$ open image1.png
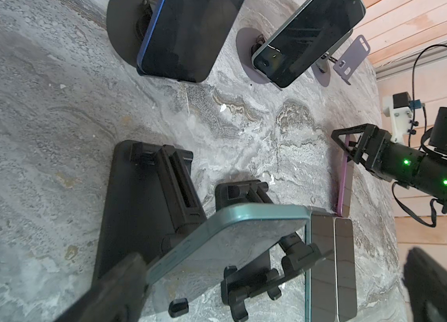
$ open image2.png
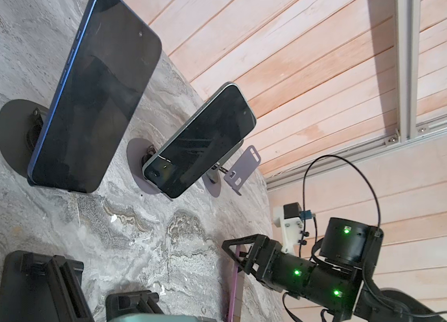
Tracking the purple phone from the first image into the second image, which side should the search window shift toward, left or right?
left

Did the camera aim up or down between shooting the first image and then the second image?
up

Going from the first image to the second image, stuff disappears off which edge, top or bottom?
bottom

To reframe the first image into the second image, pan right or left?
right

